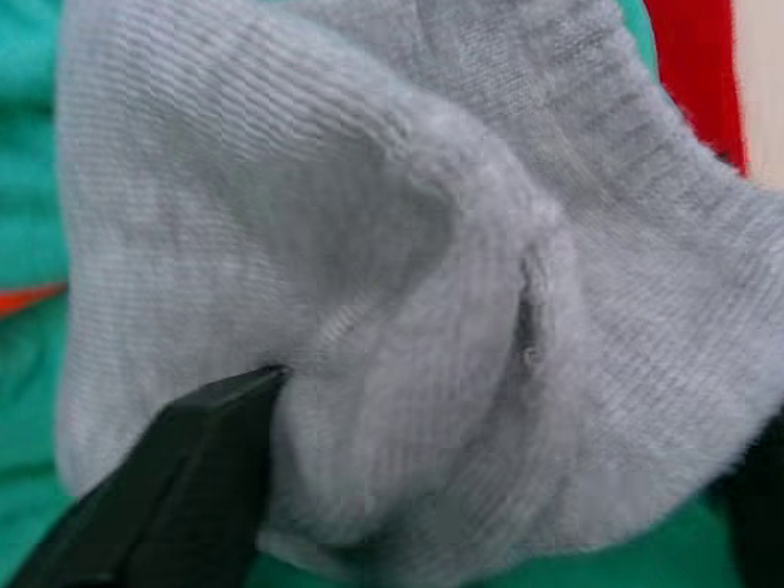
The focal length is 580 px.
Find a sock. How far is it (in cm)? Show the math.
Pixel: (275, 203)
Opposite edges: (319, 571), (322, 28)
Size in the image = √((322 - 319)² + (571 - 28)²) = 543 px
Physical size ≈ 7.3 cm
Depth = focal length × physical size / size in the image = 580 × 7.3 / 543 = 7.8 cm
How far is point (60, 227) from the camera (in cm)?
9.7
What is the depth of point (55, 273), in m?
0.096
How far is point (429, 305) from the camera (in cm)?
6.5
